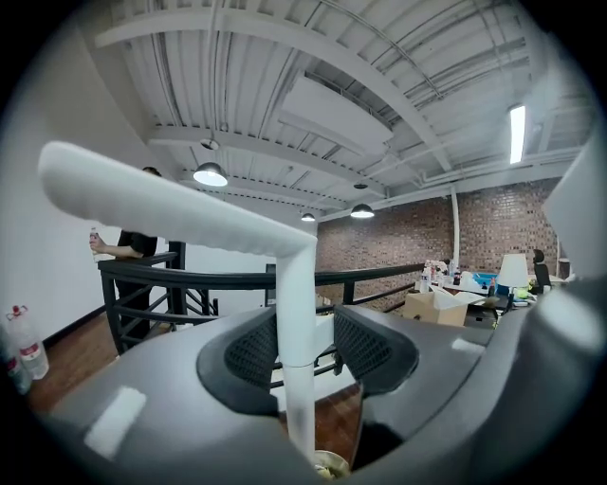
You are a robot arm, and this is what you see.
What's farther from the viewpoint: point (334, 197) or point (261, 163)?
A: point (261, 163)
B: point (334, 197)
B: point (334, 197)
how far away is point (432, 182) from the camera in this shot
A: 2.36m
B: 4.46m
C: 8.42m
A: 2.36m
the depth at point (266, 114)?
A: 3.42m
B: 1.69m
B: 1.69m
Which is nearer in depth, point (395, 123) or point (245, 300)?
A: point (245, 300)
B: point (395, 123)
B: point (395, 123)
How much distance separates the camera from point (336, 266)?
A: 5.78m
B: 3.95m
A: 5.78m
Estimate the true distance between point (395, 123) and point (245, 300).
A: 27.26m
B: 6.71m
C: 13.52m
B: 6.71m
